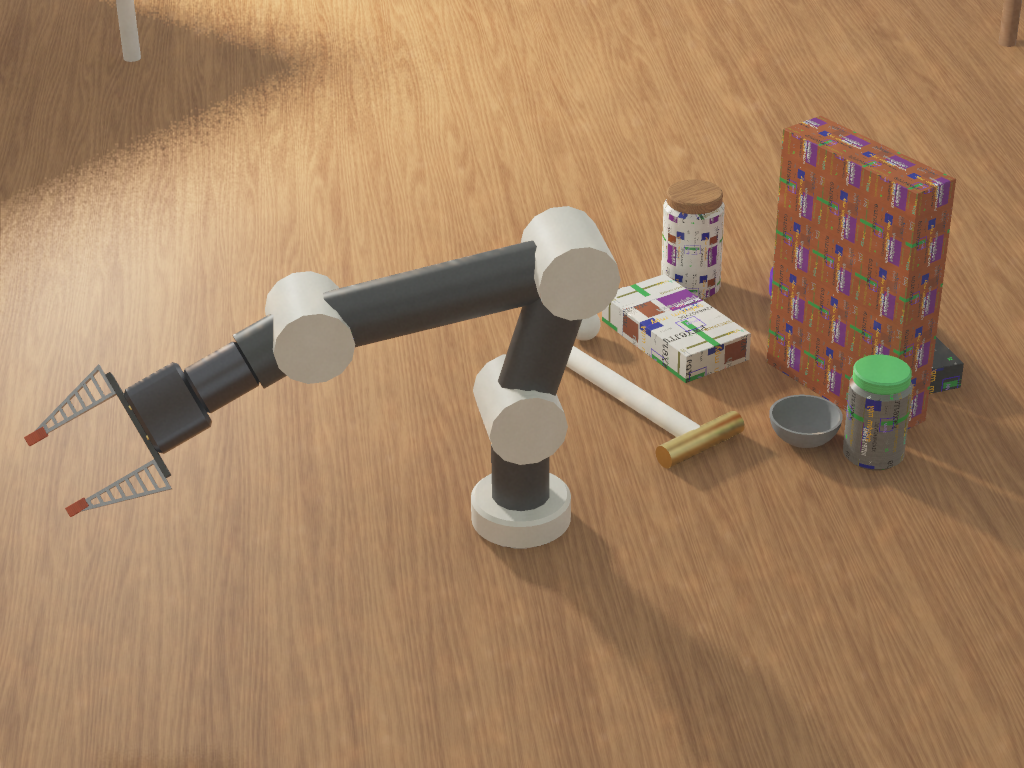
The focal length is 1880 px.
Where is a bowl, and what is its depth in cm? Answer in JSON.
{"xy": [805, 420], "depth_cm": 212.8}
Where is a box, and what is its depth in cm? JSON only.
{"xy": [856, 260], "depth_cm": 205.4}
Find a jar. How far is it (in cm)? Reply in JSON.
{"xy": [877, 412], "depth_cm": 201.0}
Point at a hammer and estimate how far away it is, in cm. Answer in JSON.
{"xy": [659, 413], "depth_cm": 211.9}
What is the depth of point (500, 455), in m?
1.885
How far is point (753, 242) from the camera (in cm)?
250.0
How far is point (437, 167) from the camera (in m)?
2.703
